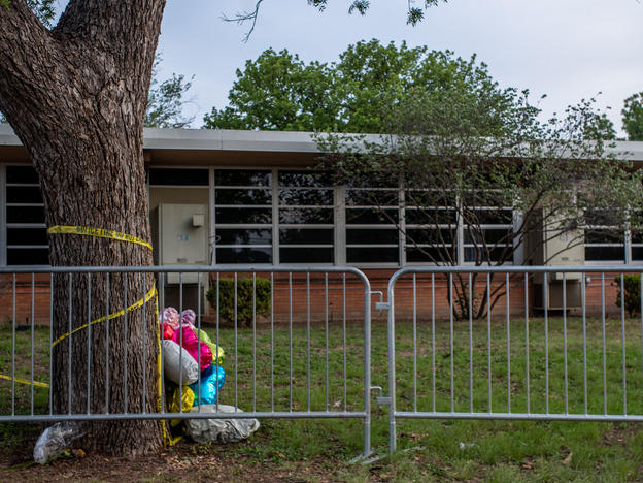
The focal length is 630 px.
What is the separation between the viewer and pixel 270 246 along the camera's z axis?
1330 centimetres

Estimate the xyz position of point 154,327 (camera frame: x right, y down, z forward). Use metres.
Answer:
(-1.27, 0.65, 4.81)

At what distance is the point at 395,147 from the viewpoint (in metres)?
11.6

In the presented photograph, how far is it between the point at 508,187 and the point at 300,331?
4.29 m

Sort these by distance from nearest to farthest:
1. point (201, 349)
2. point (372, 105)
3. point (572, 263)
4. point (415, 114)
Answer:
point (201, 349), point (415, 114), point (572, 263), point (372, 105)

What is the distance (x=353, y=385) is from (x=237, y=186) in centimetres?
738

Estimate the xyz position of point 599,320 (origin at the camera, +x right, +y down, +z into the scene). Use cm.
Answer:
(550, 156, 1254)

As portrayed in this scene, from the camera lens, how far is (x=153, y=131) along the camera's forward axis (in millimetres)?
11565

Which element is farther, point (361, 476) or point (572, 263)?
point (572, 263)

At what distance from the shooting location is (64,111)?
449 centimetres

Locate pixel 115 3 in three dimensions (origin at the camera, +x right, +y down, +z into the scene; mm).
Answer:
(-1524, -1761, 4689)

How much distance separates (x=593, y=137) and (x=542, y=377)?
5.65 m

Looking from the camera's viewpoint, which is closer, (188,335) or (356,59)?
(188,335)

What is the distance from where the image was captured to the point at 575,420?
4.77 metres

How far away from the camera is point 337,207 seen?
44.1 ft

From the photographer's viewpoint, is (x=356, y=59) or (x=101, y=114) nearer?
(x=101, y=114)

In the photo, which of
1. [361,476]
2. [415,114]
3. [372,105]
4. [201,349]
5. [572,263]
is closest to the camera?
[361,476]

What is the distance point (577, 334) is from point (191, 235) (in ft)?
23.9

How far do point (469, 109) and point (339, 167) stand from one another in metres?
2.64

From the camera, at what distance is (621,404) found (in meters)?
5.88

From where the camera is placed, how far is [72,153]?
4.54m

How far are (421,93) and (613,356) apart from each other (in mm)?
5715

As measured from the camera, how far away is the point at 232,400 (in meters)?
6.05
